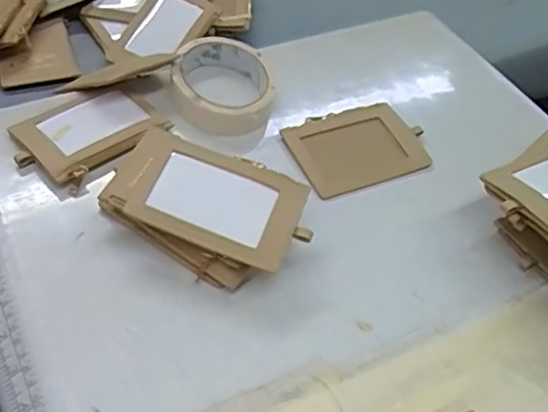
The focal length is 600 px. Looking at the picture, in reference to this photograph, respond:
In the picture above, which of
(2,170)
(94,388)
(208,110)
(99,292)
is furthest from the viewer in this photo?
(208,110)

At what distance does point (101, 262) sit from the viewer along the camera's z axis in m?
0.400

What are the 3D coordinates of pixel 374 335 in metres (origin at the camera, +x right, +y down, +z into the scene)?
(0.066, 0.086, 0.409)

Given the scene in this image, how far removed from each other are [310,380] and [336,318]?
4.9cm

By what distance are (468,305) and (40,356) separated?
291mm

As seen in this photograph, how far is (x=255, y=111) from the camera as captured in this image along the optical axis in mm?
495

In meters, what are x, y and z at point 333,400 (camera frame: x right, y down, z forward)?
(0.036, 0.119, 0.374)

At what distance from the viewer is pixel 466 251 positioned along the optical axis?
0.473 metres

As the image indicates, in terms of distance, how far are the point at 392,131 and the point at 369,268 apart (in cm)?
13.9

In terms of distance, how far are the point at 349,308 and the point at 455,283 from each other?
0.282 ft

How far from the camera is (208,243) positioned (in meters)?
0.395

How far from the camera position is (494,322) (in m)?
0.433

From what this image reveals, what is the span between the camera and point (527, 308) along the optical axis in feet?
1.460

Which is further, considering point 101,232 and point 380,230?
point 380,230

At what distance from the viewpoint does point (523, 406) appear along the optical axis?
39.7 centimetres

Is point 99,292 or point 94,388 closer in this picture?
point 94,388

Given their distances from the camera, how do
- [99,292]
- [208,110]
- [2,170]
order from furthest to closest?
[208,110] > [2,170] > [99,292]

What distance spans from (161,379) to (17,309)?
10.6cm

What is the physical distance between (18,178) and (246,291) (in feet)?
0.630

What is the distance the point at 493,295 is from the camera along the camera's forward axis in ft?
1.471

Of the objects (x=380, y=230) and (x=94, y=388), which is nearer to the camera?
(x=94, y=388)

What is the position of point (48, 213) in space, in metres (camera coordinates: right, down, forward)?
(-0.162, 0.005, 0.421)

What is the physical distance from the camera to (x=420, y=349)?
41.0cm
